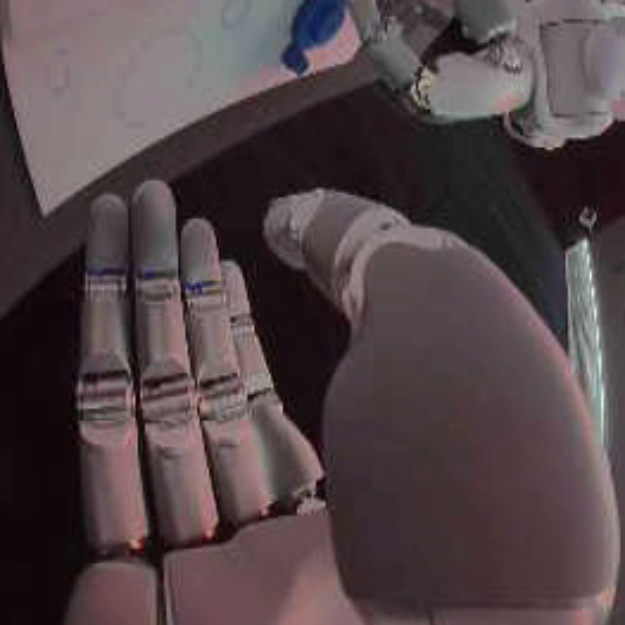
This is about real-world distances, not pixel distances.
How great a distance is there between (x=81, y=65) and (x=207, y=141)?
0.671 ft

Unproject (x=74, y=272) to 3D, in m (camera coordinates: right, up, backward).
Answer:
(-0.207, 0.029, -0.236)

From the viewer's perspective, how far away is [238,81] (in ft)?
0.807

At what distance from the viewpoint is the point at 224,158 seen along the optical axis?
351 mm

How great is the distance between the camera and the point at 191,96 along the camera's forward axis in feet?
0.699

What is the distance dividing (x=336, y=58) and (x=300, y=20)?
0.151m

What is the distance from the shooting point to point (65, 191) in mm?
169

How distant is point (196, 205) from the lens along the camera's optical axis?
0.326 m

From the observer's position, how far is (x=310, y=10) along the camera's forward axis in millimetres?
220

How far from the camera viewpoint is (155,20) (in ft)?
0.443

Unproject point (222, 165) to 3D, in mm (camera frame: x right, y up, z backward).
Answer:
(-105, 136, -349)

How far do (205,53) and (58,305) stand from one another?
0.662 feet

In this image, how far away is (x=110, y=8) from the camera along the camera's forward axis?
10.8 cm

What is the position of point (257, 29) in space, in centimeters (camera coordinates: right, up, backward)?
(-4.3, 17.2, -20.8)

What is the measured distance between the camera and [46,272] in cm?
21.6
